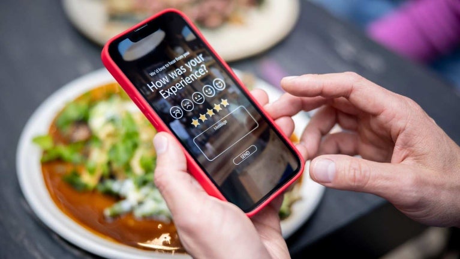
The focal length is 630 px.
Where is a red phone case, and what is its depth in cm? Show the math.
Pixel: (164, 128)
Opposite edges: (111, 38), (275, 196)
Apparent size = sqrt((275 - 111)**2 + (196 - 38)**2) = 228 px
Physical size ~ 14.0 cm
Distance = focal length * physical size / apparent size = 630 * 14.0 / 228 = 38.7 cm
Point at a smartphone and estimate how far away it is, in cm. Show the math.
Pixel: (203, 110)
Opposite edges: (131, 29), (278, 193)
Apparent size = sqrt((278 - 131)**2 + (193 - 29)**2) = 220 px
Physical size ~ 14.1 cm
Distance = focal length * physical size / apparent size = 630 * 14.1 / 220 = 40.4 cm
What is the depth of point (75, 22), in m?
0.596
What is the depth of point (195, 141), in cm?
39.4
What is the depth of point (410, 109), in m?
0.394
